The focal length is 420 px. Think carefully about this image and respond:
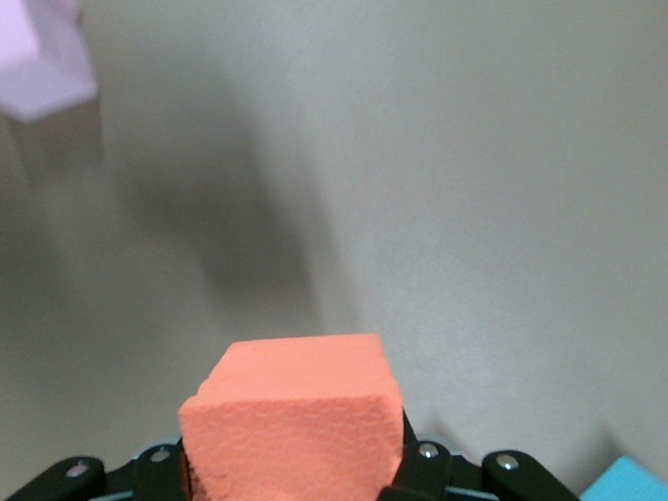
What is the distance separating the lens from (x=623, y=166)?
297 mm

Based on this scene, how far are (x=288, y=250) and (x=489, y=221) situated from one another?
5.69 inches

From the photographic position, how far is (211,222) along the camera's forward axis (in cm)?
30.6

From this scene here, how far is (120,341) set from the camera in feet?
1.003

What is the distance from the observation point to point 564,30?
30.0 centimetres

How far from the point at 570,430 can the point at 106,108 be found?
16.03 inches

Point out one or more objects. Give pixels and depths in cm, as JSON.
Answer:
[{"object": "orange foam cube", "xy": [291, 426], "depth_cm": 10.9}]

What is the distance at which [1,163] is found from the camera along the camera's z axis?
311mm

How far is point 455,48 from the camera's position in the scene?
0.302m

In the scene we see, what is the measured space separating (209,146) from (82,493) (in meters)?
0.249

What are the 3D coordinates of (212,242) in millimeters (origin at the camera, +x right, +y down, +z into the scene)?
(-88, -6, 305)

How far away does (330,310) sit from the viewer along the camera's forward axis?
0.302m

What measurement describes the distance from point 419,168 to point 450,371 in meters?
0.146

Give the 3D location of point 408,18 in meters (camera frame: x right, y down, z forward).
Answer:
(0.054, -0.168, 0.304)

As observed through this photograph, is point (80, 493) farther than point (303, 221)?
No

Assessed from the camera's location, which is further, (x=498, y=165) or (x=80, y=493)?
(x=498, y=165)

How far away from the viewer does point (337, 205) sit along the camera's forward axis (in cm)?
30.3
